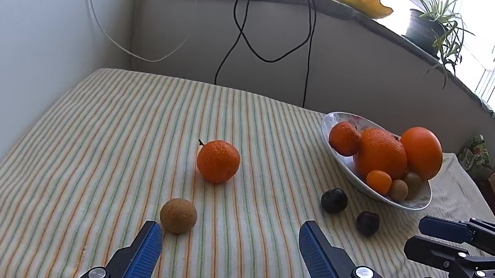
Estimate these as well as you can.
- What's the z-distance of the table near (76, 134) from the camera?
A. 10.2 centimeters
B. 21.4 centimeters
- B. 21.4 centimeters
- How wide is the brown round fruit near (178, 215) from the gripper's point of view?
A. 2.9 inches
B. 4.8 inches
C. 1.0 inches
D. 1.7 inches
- C. 1.0 inches
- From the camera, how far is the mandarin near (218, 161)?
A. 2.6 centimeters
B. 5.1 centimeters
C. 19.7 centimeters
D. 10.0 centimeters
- C. 19.7 centimeters
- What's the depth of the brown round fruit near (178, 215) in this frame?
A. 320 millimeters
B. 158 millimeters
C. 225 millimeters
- B. 158 millimeters
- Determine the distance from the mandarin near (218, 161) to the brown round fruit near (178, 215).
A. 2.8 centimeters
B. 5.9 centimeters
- B. 5.9 centimeters
